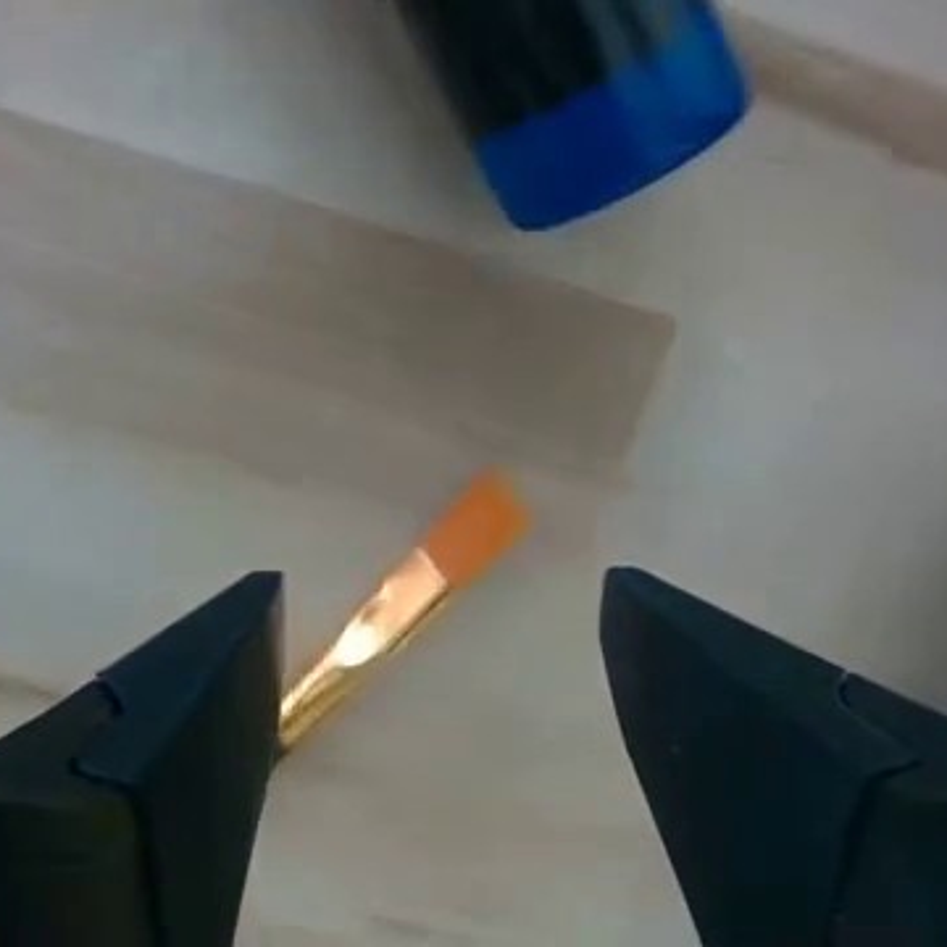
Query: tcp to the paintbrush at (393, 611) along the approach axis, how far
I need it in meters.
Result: 0.036 m
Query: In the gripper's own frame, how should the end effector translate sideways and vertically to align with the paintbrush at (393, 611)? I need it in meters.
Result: left by 0.009 m, down by 0.021 m
